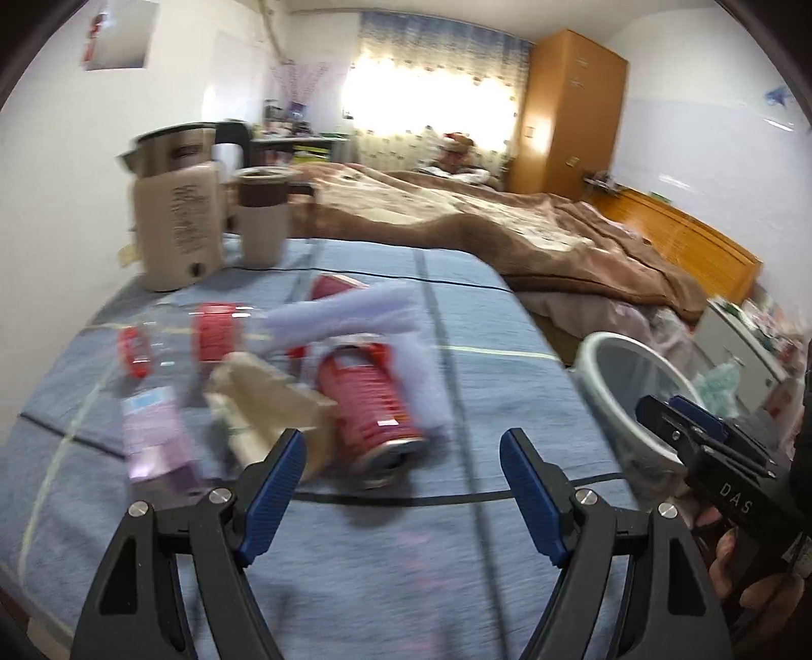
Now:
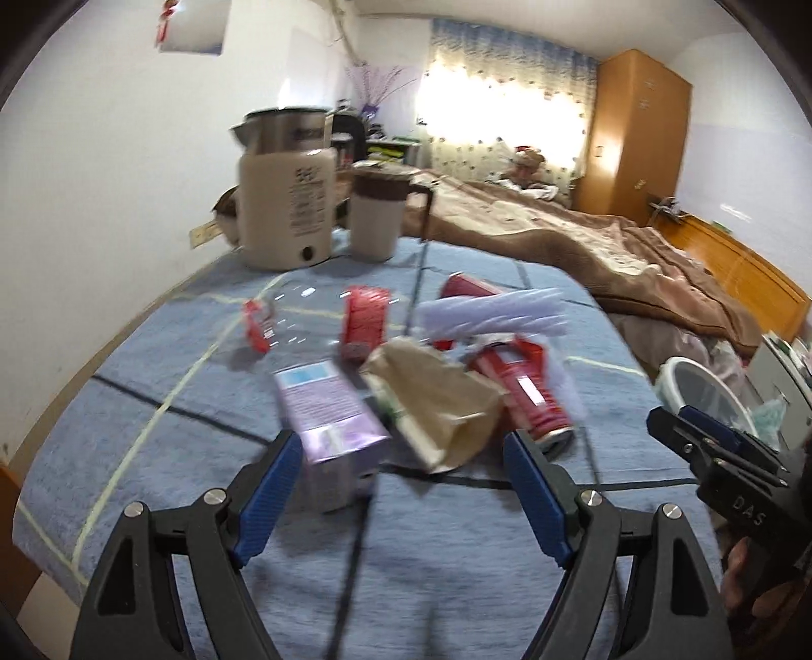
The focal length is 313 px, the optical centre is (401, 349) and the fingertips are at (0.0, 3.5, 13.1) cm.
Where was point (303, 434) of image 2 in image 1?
[132, 457]
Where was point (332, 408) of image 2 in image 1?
[159, 432]
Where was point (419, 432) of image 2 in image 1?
[258, 448]
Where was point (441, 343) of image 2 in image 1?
[295, 350]
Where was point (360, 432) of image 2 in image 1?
[175, 453]
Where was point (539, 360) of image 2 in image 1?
[382, 362]
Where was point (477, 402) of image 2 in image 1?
[307, 414]
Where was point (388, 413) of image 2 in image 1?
[225, 430]
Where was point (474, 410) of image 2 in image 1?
[305, 423]
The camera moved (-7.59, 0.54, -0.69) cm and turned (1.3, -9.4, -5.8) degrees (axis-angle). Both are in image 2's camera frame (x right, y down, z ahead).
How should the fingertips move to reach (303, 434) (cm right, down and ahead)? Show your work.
Same point in image 1: (132, 457)
Lens distortion: too large to triangulate
Depth by eye ≈ 13.2 cm
Right of the camera ≈ -4.4 cm
Down from the camera ≈ 3.8 cm
From the fingertips = (right, down, depth) − fingertips = (-4.4, 3.8, 13.2) − (0.0, 3.5, 13.1) = (-4.4, 0.3, 0.1) cm
Between the fingers? maybe
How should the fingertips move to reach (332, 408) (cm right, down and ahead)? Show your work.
Same point in image 1: (159, 432)
Lens distortion: too large to triangulate
Depth by eye ≈ 14.8 cm
Right of the camera = (x − centre x) × depth / focal length = (332 − 401) × 14.8 / 313 = -3.3 cm
Down from the camera = (y − centre y) × depth / focal length = (408 − 349) × 14.8 / 313 = 2.8 cm
From the fingertips = (right, down, depth) − fingertips = (-3.3, 2.8, 14.8) − (0.0, 3.5, 13.1) = (-3.3, -0.7, 1.7) cm
Between the fingers? no
